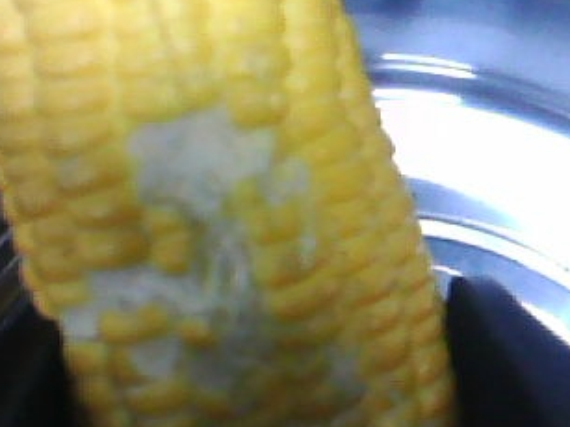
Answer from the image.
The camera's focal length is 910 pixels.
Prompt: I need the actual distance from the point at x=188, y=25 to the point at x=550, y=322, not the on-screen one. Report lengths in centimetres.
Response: 13.7 centimetres

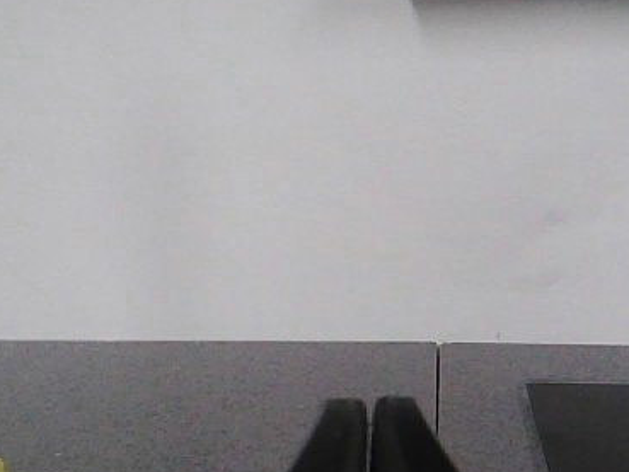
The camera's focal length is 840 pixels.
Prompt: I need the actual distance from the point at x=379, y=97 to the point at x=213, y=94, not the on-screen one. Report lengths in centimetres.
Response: 13.0 centimetres

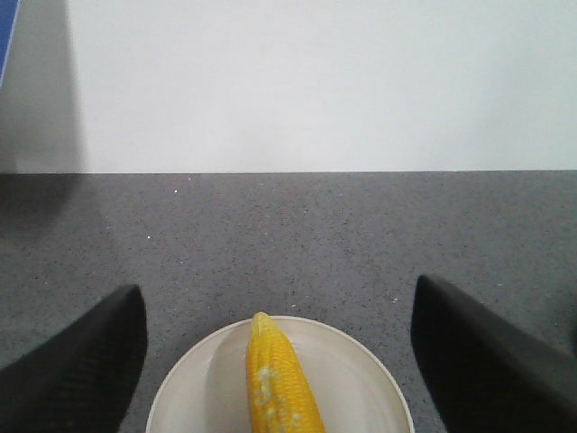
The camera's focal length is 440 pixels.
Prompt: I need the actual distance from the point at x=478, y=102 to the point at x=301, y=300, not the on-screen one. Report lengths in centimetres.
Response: 39.7 centimetres

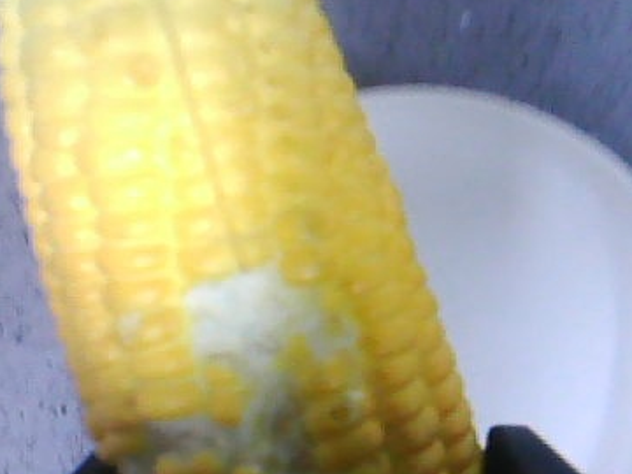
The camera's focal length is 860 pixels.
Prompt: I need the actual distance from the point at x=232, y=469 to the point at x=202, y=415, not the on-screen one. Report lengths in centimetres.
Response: 0.7 centimetres

